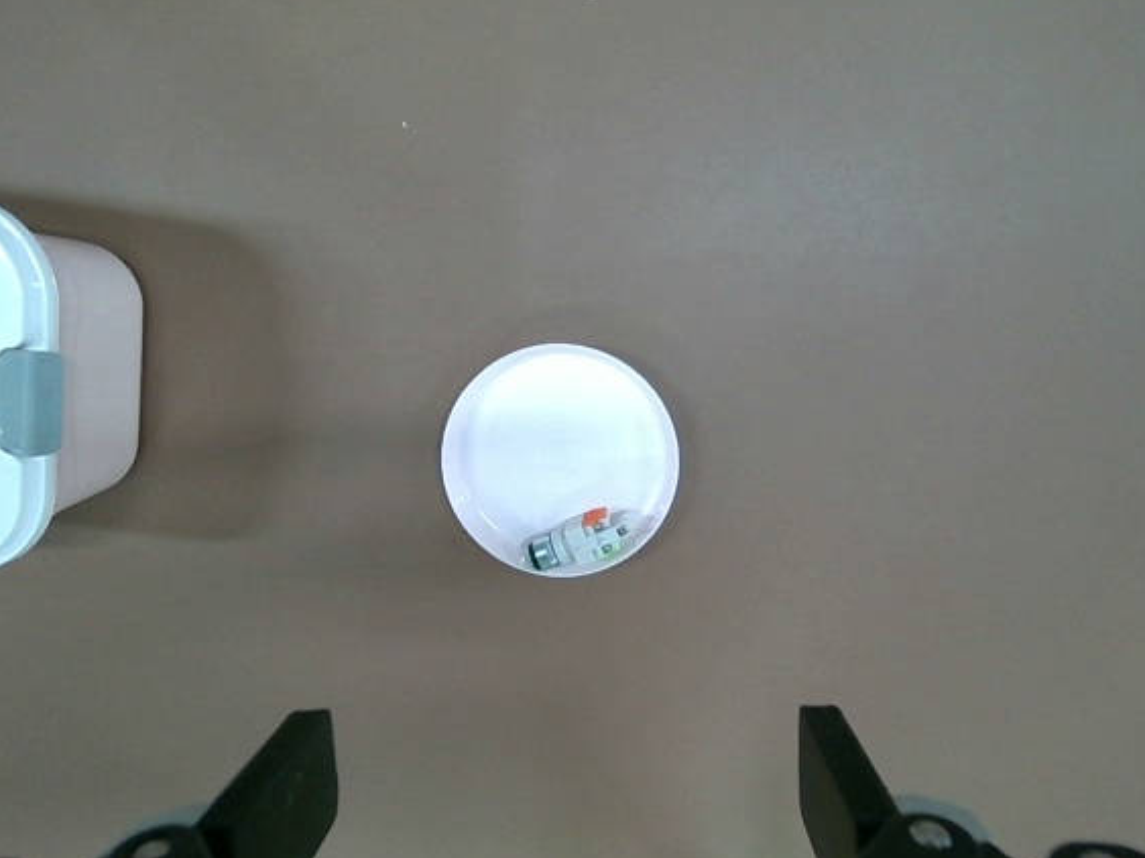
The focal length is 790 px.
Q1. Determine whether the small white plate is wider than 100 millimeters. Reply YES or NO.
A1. YES

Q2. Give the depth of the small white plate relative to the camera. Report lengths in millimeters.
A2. 618 millimeters

